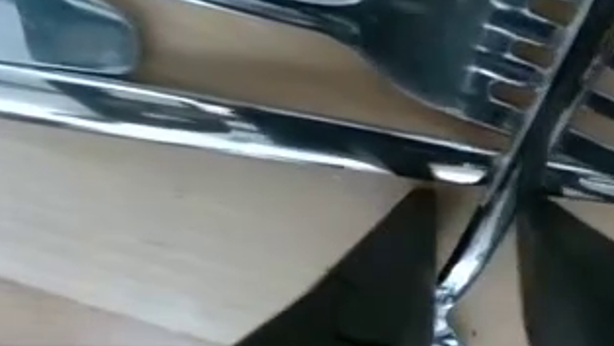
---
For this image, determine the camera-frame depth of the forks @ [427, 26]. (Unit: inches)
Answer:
3.3
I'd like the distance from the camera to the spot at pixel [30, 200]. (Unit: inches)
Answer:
4.3
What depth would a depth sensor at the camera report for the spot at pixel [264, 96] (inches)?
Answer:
3.8
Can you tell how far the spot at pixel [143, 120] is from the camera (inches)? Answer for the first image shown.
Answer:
3.9
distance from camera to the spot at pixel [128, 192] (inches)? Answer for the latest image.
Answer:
4.2
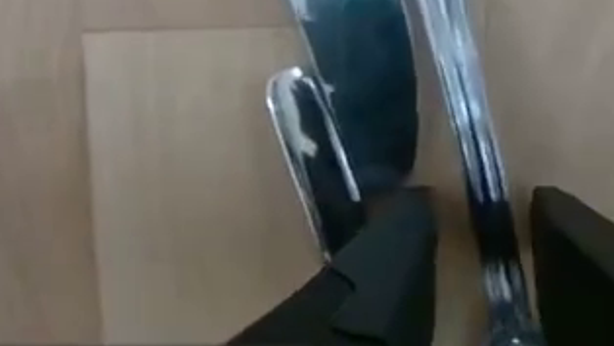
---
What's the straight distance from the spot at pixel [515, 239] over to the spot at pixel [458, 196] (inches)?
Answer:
0.4
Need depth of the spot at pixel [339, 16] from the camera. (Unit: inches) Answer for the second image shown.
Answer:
3.6
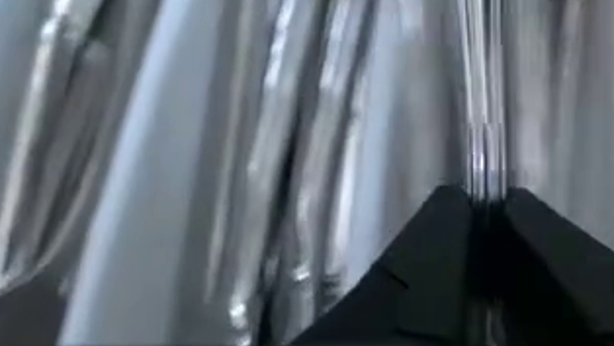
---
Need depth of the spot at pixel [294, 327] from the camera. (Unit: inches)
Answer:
6.1
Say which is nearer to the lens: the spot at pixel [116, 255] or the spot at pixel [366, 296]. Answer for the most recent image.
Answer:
spot at pixel [366, 296]
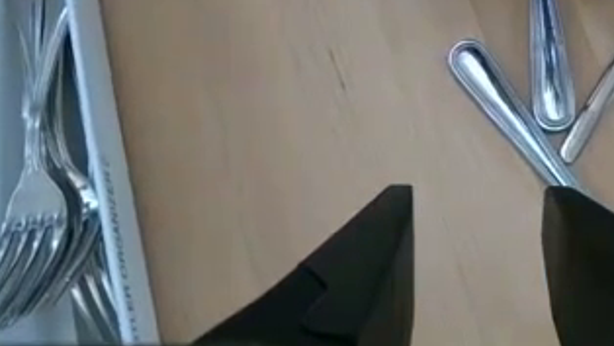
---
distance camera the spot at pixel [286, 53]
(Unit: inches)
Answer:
12.8
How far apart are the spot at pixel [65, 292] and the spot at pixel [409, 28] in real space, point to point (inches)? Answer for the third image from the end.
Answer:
2.7
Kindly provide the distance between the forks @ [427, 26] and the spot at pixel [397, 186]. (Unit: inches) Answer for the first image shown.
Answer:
1.1
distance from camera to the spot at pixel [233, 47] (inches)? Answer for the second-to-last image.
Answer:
7.2
